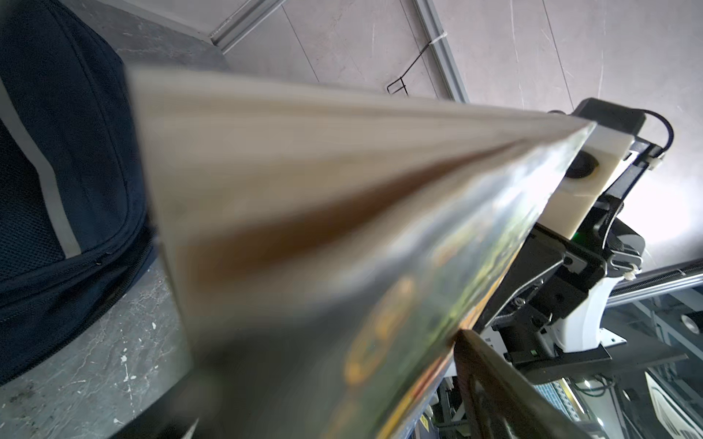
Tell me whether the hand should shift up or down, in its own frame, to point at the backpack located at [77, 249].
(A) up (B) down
B
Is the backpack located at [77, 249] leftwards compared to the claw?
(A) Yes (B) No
A
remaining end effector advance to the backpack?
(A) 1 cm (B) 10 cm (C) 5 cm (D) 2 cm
B
